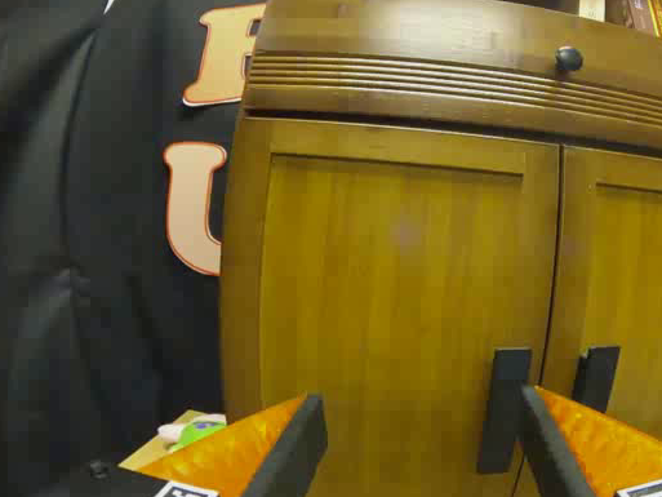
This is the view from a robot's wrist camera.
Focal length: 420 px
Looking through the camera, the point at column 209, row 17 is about 84.6 centimeters away.
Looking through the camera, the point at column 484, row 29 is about 31.8 centimeters away.
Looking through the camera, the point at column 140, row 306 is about 93.4 centimeters away.
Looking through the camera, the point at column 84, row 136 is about 83.5 centimeters away.
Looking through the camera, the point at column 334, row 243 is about 33.9 centimeters away.
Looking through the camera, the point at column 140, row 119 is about 89.8 centimeters away.
